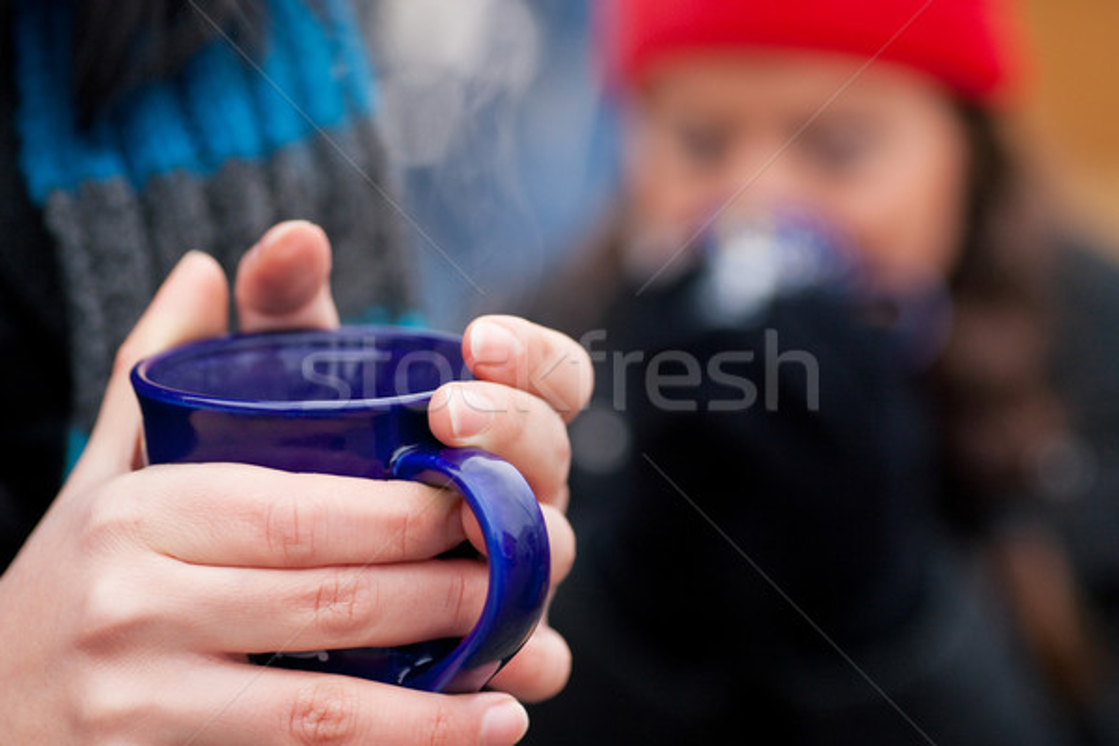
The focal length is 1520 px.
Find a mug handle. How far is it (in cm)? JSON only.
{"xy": [504, 554], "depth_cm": 36.1}
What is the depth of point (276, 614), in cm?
37.9
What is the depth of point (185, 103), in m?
0.518
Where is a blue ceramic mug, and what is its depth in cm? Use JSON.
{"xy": [357, 439], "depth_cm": 38.2}
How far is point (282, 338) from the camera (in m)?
0.447
